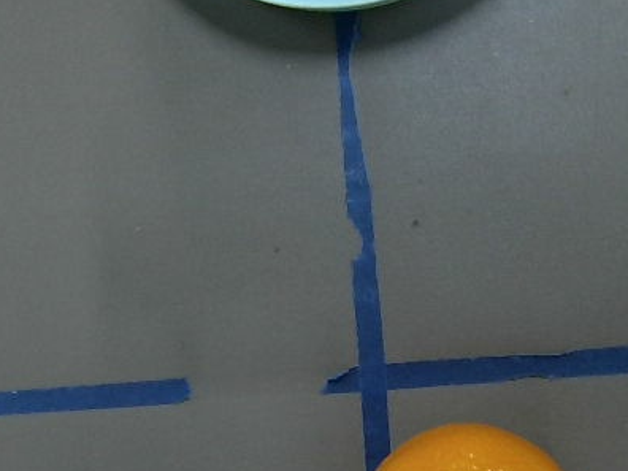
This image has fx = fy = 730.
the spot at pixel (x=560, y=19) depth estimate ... 28.6 centimeters.
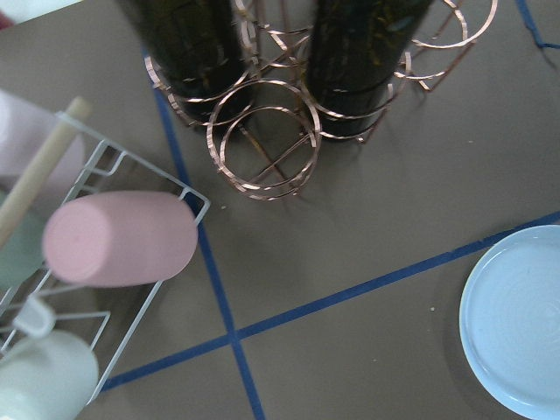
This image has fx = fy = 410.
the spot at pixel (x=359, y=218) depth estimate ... 41.6 centimeters.
